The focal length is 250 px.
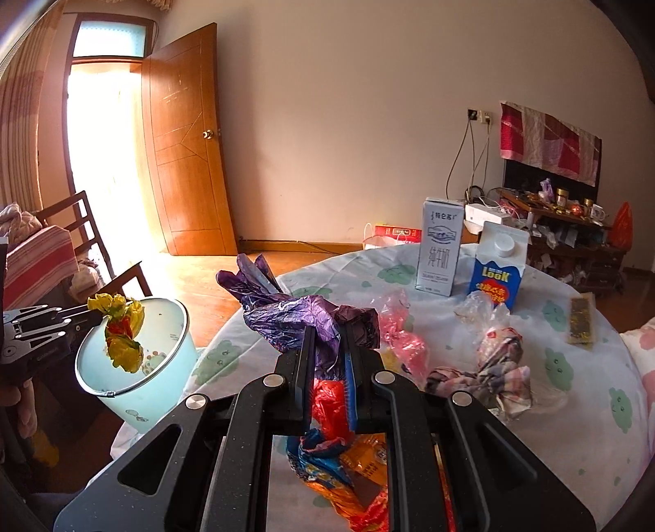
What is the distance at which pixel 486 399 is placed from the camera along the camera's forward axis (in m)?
0.15

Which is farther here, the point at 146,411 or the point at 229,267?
the point at 229,267

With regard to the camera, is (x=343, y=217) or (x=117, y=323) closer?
(x=117, y=323)

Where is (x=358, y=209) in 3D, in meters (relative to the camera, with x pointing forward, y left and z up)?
(1.663, -0.235, 0.397)

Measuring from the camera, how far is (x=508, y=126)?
979mm

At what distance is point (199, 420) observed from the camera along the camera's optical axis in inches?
2.10

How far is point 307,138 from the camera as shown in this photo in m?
1.50

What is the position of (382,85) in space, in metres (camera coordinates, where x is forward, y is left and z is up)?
(1.227, -0.360, 1.125)

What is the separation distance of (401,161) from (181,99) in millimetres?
1648

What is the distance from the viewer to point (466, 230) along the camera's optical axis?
122.2 cm

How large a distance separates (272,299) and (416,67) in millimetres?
1687

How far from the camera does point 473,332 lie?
257mm

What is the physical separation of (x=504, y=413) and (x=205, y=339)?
125.1 cm

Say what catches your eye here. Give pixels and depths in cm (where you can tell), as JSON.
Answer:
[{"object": "knotted clear bag", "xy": [500, 360]}, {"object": "bin", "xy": [164, 385], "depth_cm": 24.3}, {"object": "pink bag", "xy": [403, 340], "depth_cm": 21.7}, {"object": "dark snack bar", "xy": [581, 323]}, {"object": "purple foil wrapper", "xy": [287, 315], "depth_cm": 13.4}]

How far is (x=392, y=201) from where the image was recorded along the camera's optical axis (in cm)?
158.4

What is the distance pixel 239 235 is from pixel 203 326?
93.2 cm

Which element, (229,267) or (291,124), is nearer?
(291,124)

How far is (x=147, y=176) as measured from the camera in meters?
1.71
